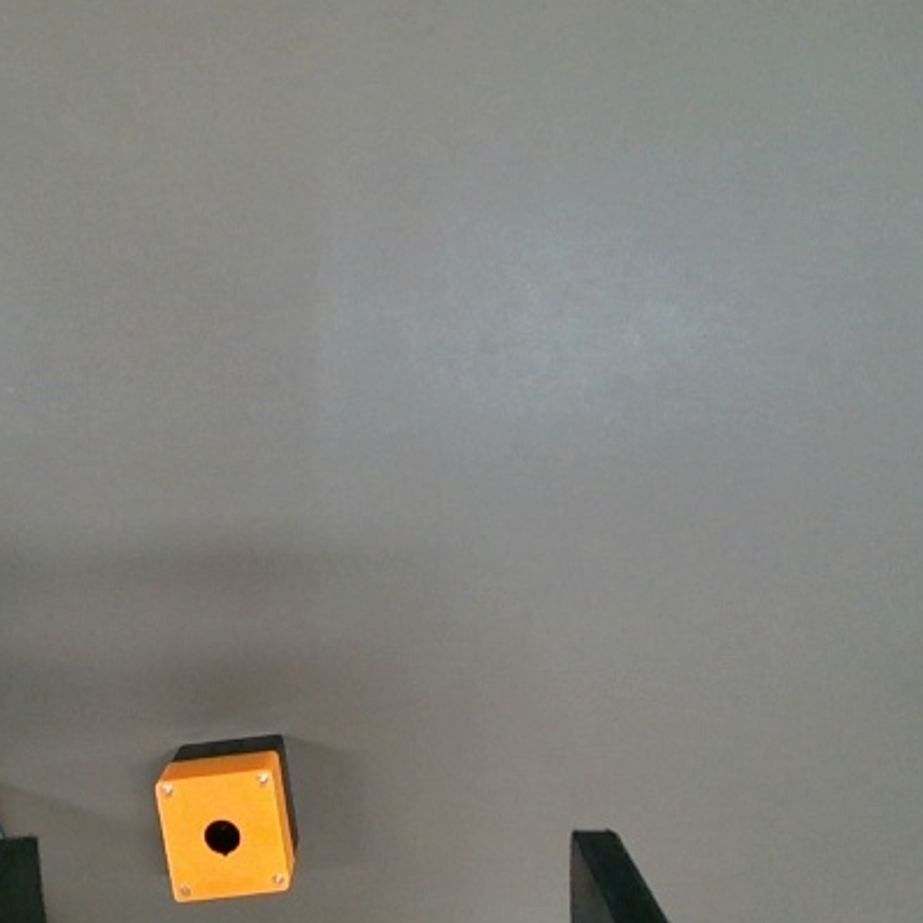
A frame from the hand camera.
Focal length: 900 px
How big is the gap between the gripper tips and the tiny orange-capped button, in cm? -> about 40.1 cm
